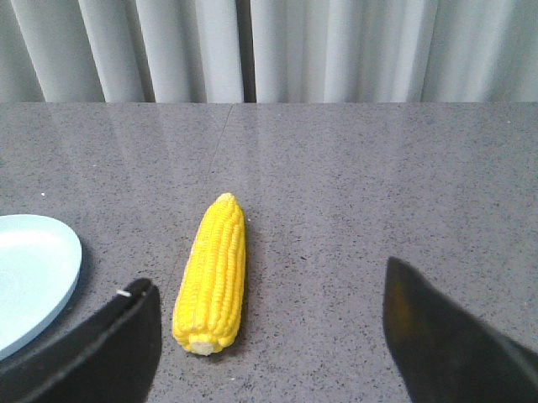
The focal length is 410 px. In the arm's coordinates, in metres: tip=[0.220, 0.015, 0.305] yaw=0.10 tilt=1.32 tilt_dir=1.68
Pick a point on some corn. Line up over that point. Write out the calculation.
Corn: pixel (206, 318)
Where the gripper would land: below the picture
Offset right in the picture ≈ -0.060 m
Offset up in the picture ≈ 0.116 m
Picture right, in the arm's axes = (cos(yaw), sin(yaw)) = (cos(0.10), sin(0.10)) = (0.995, 0.100)
Picture up, in the arm's axes = (-sin(yaw), cos(yaw)) = (-0.100, 0.995)
Move = offset right × picture right + offset up × picture up = -0.060 × (0.995, 0.100) + 0.116 × (-0.100, 0.995) = (-0.071, 0.109) m
New position = tip + move = (0.220, 0.015) + (-0.071, 0.109) = (0.149, 0.124) m
Length of the move = √((-0.071)² + 0.109²) = 0.130 m
Lined up before moving (within 0.02 m)? 0.130 ≥ 0.02, so no
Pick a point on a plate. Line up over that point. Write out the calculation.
Plate: pixel (39, 248)
Where the gripper would land: below the picture
Offset right in the picture ≈ -0.246 m
Offset up in the picture ≈ 0.235 m
Picture right, in the arm's axes = (cos(yaw), sin(yaw)) = (cos(0.10), sin(0.10)) = (0.995, 0.100)
Picture up, in the arm's axes = (-sin(yaw), cos(yaw)) = (-0.100, 0.995)
Move = offset right × picture right + offset up × picture up = -0.246 × (0.995, 0.100) + 0.235 × (-0.100, 0.995) = (-0.268, 0.209) m
New position = tip + move = (0.220, 0.015) + (-0.268, 0.209) = (-0.048, 0.224) m
Length of the move = √((-0.268)² + 0.209²) = 0.340 m
Lined up before moving (within 0.02 m)? 0.340 ≥ 0.02, so no
